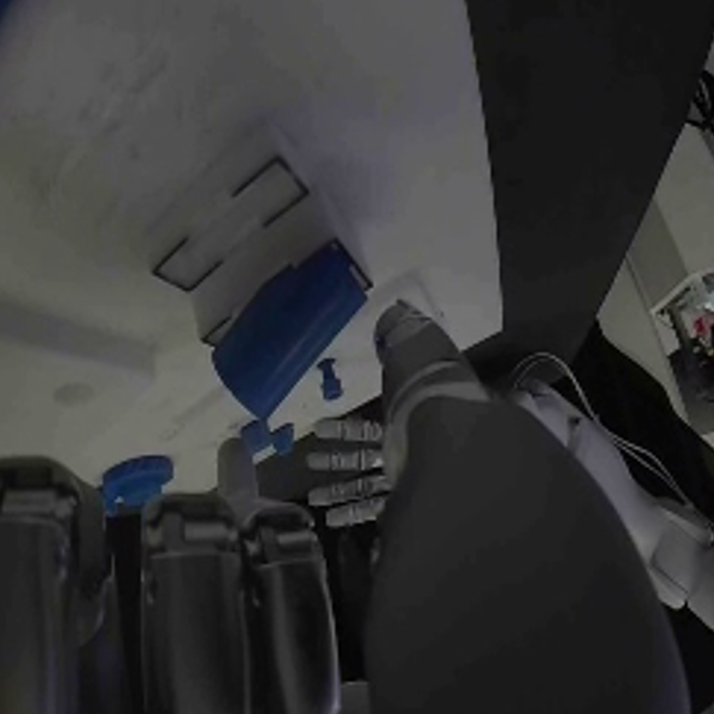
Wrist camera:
Prompt: How much extra depth does the surface at (627,371) have over the surface at (260,57)? In cm, please.
Response: 121.6 centimeters.

Prompt: So which is further, the surface at (409,171) or the surface at (215,254)?
Response: The surface at (409,171).

Prompt: For this image, is the surface at (333,271) less than 19 centimeters away from the camera?
Response: Yes.

Prompt: How far is the surface at (215,254) away from the surface at (260,57)? In cm, please.
Response: 5.6 centimeters.

Prompt: Distance, the surface at (409,171) to the surface at (286,418)? In cm, please.
Response: 20.9 centimeters.

